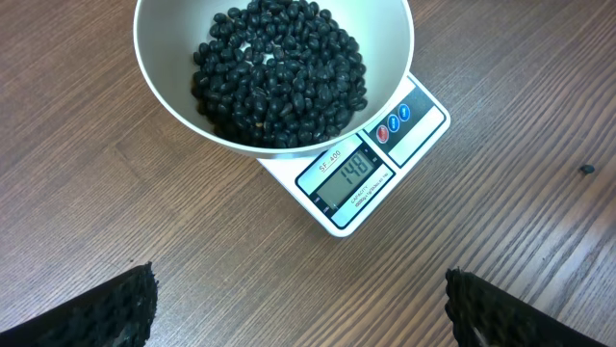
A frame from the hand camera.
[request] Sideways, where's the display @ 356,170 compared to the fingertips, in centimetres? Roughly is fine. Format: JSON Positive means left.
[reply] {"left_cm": -4}
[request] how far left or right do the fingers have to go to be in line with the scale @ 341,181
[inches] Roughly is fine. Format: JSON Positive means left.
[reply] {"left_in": -1}
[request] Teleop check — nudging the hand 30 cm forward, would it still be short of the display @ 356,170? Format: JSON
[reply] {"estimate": false}
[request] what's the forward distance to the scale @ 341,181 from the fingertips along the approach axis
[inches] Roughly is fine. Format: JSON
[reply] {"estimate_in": 6}
